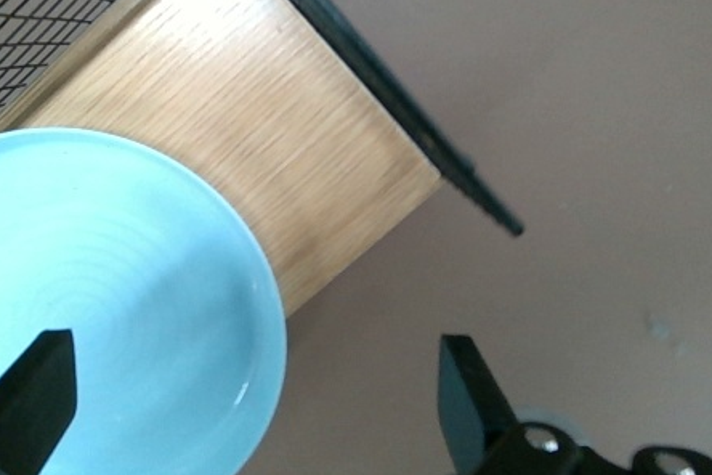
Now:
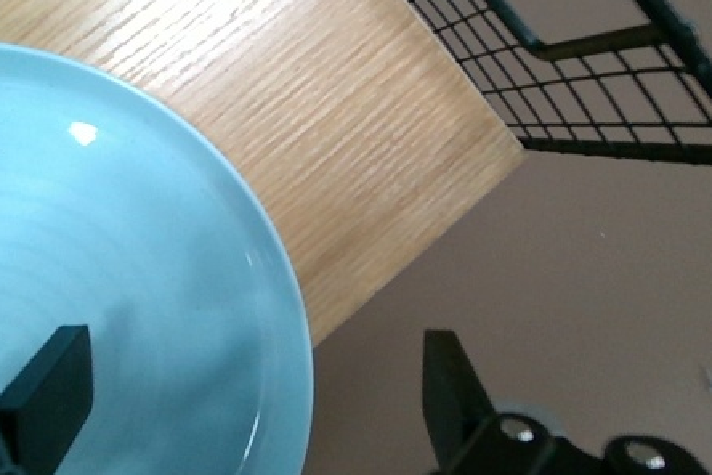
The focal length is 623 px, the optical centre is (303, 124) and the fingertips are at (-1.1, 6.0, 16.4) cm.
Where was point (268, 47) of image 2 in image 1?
[255, 111]
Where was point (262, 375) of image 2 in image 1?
[255, 333]
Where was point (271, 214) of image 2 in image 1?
[258, 226]
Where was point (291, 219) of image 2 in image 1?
[274, 228]
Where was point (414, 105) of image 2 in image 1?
[359, 149]
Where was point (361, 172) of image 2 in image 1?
[322, 196]
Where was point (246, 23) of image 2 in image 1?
[239, 94]
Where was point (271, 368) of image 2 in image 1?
[258, 328]
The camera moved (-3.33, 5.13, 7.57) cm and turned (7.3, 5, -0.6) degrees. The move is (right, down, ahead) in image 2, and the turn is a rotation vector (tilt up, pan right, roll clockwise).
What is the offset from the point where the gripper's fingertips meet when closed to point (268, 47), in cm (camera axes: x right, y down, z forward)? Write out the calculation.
In image 1: (255, 111)
Lens distortion: small
With the camera's turn undone = (255, 111) rotated by (-7.3, -5, 0.6) degrees = (199, 190)
Parallax in y = 190 - 47 = 143 px
Pixels from centre = 190 - 124 = 66 px
Depth = (focal length · move down - pixels from centre · move ahead) / parallax = (623 · 5.13 - 66 · 7.57) / 143 = (3195.99 - 499.62) / 143 = 2696.37 / 143 = 18.9 cm
Right of the camera = (x - centre x) · depth / focal length = (268 - 303) · 18.9 / 623 = -1.1 cm
Down from the camera = (y - centre y) · depth / focal length = (47 - 124) · 18.9 / 623 = -2.3 cm
From the fingertips = (right, down, depth) - fingertips = (-1.1, -2.3, 18.9) - (-1.1, 6.0, 16.4) = (0.0, -8.3, 2.5) cm
Between the fingers? no
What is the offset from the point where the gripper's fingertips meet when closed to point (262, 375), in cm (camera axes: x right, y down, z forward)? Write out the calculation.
In image 1: (255, 333)
Lens distortion: small
With the camera's turn undone = (255, 333) rotated by (-7.3, -5, 0.6) degrees = (193, 428)
Parallax in x = 193 - 262 = -69 px
Pixels from centre = 193 - 303 = -110 px
Depth = (focal length · move right - pixels from centre · move ahead) / parallax = (623 · (-3.33) - (-110) · 7.57) / (-69) = (-2074.59 - (-832.7)) / (-69) = -1241.89 / (-69) = 18.0 cm
Right of the camera = (x - centre x) · depth / focal length = (262 - 303) · 18.0 / 623 = -1.2 cm
Down from the camera = (y - centre y) · depth / focal length = (375 - 124) · 18.0 / 623 = 7.3 cm
From the fingertips = (right, down, depth) - fingertips = (-1.2, 7.3, 18.0) - (-1.1, 6.0, 16.4) = (-0.1, 1.3, 1.6) cm
Between the fingers? maybe
